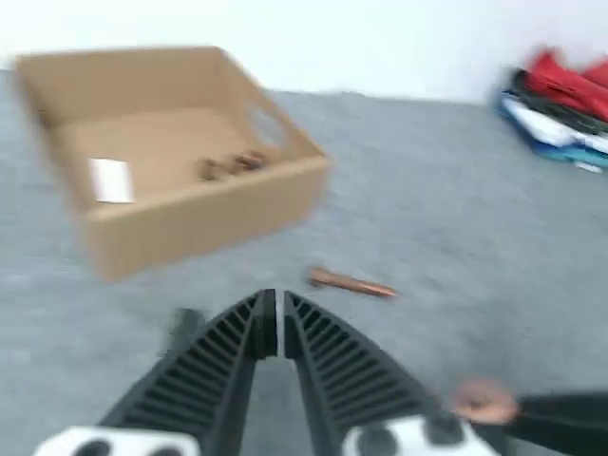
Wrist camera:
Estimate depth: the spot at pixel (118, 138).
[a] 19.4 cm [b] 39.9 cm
[b]
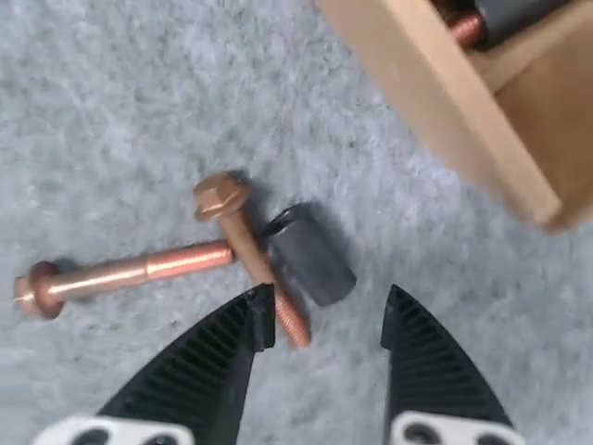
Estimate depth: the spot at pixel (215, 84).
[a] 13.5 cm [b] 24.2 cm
[a]
